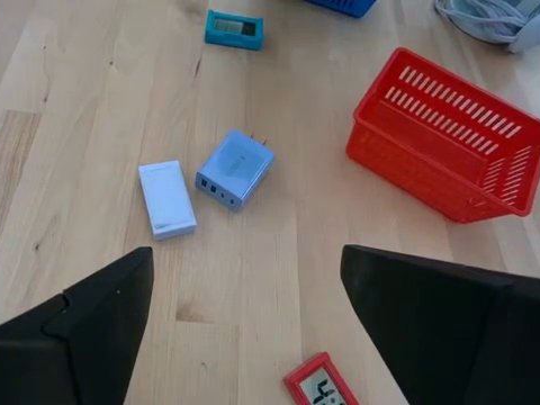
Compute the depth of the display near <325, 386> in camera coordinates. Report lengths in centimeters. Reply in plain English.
Somewhere near 25.2 cm.
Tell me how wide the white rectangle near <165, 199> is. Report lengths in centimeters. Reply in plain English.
About 3.5 cm, judging by the image.
